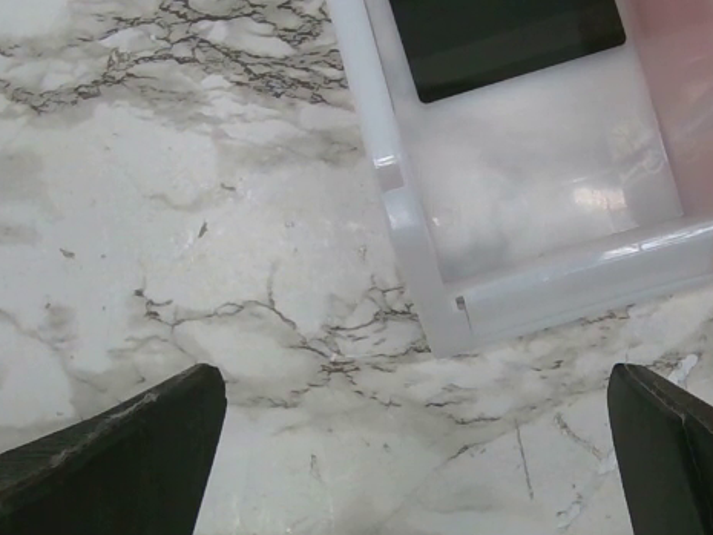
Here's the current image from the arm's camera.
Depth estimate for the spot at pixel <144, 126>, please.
11.1 inches from the camera.

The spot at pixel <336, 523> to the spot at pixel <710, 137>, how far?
7.8 inches

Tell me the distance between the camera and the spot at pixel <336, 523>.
Around 10.4 inches.

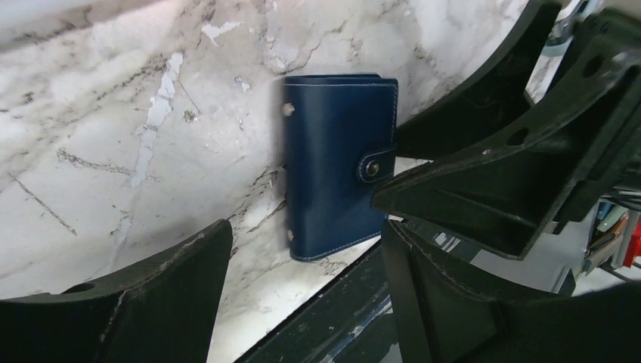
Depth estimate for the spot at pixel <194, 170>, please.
6.1 inches from the camera.

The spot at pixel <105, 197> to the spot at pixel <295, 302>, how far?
5.3 inches

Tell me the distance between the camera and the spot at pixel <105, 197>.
Around 5.3 inches.

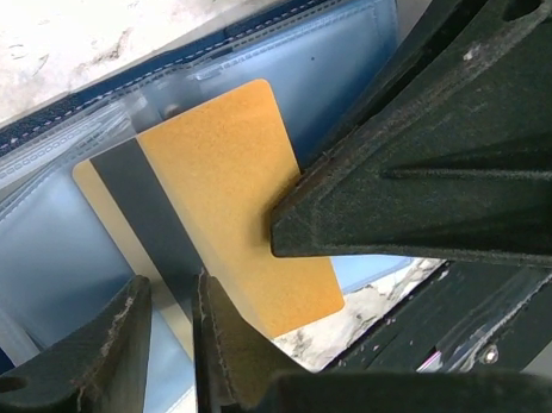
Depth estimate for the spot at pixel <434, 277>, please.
10.0 inches from the camera.

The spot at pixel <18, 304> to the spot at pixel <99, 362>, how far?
2.4 inches

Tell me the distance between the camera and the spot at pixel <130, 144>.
Around 5.0 inches.

